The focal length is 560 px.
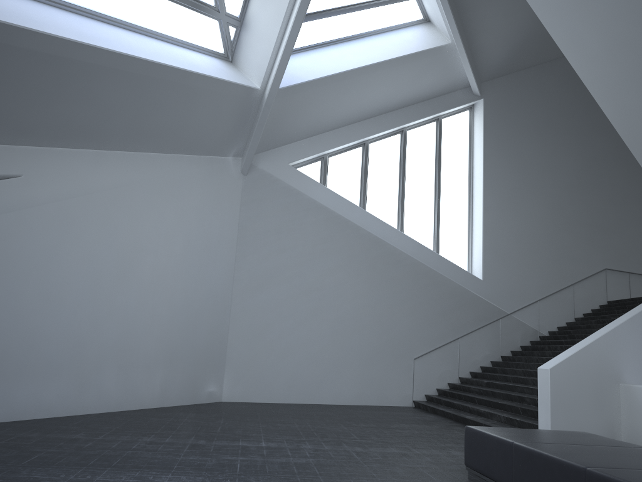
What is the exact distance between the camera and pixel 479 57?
1659 cm

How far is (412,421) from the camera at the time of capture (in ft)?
37.8

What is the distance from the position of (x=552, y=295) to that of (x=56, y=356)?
14541 millimetres

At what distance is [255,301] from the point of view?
542 inches

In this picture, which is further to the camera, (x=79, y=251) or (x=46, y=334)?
(x=79, y=251)

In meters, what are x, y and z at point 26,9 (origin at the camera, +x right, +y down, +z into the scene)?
(-4.14, -3.24, 7.80)

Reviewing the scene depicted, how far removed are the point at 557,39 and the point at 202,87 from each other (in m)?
6.72

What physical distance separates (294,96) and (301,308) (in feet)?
17.3

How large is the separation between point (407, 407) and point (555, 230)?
7.94m

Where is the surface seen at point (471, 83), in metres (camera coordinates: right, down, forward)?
(4.59, -4.80, 16.98)

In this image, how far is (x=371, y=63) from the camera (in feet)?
46.2

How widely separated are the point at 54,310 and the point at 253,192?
6315 mm

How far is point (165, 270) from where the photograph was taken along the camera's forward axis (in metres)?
11.4

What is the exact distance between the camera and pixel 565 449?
498 cm

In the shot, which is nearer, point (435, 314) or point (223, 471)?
point (223, 471)

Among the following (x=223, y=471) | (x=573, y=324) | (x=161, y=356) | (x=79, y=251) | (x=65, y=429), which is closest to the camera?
(x=223, y=471)

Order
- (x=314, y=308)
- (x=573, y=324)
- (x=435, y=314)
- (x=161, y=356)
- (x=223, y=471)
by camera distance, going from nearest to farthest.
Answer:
(x=223, y=471) < (x=161, y=356) < (x=314, y=308) < (x=435, y=314) < (x=573, y=324)

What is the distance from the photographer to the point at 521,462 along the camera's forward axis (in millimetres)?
5046

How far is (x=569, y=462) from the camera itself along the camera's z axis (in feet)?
14.3

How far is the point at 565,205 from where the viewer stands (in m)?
18.5

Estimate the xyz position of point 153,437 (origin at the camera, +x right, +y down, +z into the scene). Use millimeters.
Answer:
(-2279, 2681, 7583)

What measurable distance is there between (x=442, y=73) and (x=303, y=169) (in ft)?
16.4

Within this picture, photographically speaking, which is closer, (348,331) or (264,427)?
(264,427)
